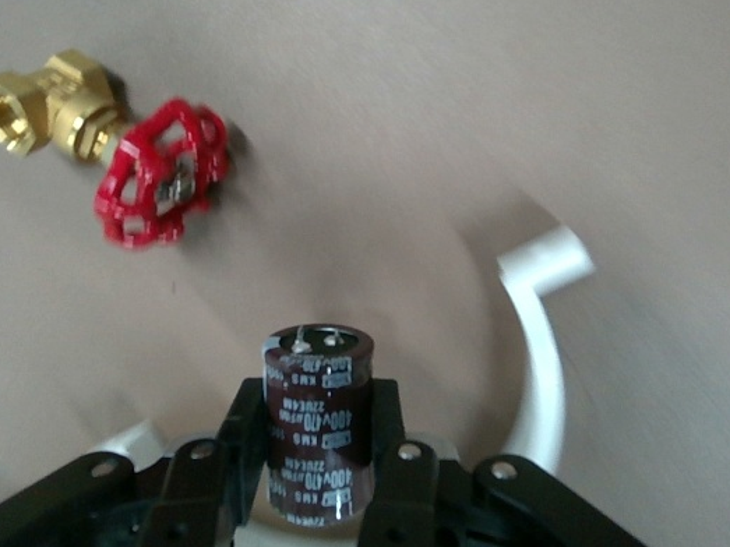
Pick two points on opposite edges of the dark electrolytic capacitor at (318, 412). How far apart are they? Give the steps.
Real span ~ 5.2 cm
Edge pixels: (318, 324), (318, 526)
Span in the image = 526 - 324 = 202 px
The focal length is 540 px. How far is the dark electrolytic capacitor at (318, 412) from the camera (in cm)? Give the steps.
Distance from the camera = focal length * real span / span in the image = 540 * 5.2 / 202 = 13.9 cm
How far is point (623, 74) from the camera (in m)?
0.170
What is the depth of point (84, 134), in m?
0.171
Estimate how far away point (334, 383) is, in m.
0.137
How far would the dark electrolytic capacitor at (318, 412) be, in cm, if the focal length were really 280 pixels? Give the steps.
Distance from the camera = focal length * real span / span in the image = 280 * 5.2 / 202 = 7.2 cm
